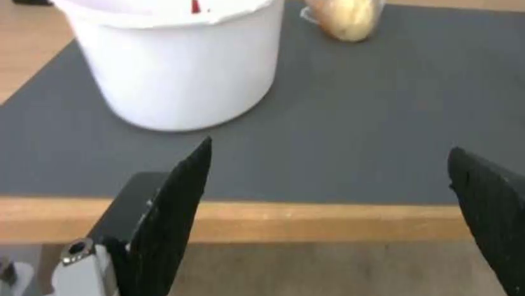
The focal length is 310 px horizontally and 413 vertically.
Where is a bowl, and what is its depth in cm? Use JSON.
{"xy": [167, 36], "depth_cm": 23.6}
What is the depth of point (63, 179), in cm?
25.4
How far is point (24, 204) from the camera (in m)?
0.241
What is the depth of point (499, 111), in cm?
35.6
